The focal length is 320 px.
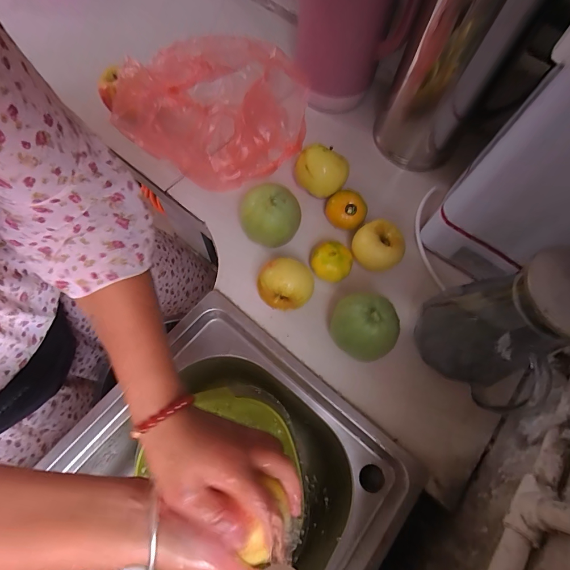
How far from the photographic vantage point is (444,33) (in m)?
0.515

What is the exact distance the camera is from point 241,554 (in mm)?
254

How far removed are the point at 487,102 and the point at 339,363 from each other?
1.409 ft

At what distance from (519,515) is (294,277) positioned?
1.014 ft

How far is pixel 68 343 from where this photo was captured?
0.481 m

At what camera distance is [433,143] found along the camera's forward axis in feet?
1.808

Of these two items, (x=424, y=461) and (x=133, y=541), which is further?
(x=424, y=461)

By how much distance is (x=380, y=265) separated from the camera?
17.90 inches

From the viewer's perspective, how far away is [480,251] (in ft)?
1.438

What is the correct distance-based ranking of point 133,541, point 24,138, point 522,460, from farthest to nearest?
1. point 522,460
2. point 133,541
3. point 24,138

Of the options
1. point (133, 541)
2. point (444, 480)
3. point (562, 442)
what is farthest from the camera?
point (444, 480)

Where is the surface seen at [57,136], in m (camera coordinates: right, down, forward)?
(-0.164, -0.107, 0.232)

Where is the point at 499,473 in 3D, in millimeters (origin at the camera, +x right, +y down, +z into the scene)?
(248, 218, 371)

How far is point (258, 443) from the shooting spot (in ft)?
0.945

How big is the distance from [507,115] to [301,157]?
0.293 m

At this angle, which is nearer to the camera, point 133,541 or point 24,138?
point 24,138

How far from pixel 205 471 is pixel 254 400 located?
23.7 cm

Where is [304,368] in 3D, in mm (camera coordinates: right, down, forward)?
(26, 113, 433)

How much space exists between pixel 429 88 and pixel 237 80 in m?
0.328

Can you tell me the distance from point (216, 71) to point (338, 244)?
27.6 centimetres

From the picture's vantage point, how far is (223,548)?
247 mm

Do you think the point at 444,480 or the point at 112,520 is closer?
the point at 112,520

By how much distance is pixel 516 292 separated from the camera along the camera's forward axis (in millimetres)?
311
